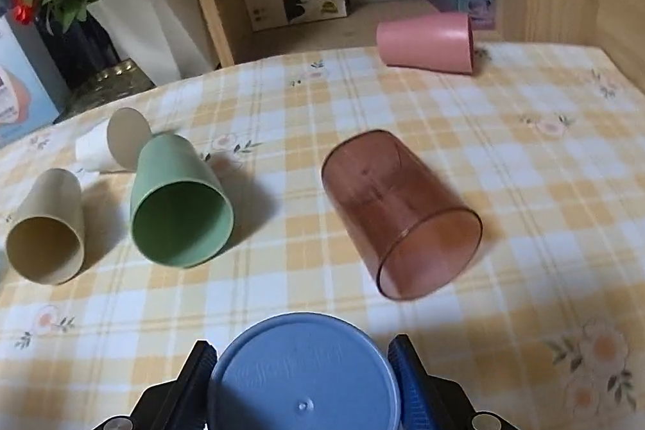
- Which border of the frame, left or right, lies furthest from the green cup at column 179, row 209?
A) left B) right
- B
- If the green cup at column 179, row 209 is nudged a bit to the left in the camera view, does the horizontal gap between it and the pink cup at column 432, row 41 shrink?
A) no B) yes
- A
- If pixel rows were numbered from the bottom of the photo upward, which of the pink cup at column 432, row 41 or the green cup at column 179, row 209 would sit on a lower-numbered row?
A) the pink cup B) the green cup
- B
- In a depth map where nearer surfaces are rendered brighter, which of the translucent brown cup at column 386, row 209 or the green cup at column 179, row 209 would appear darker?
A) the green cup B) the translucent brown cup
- A
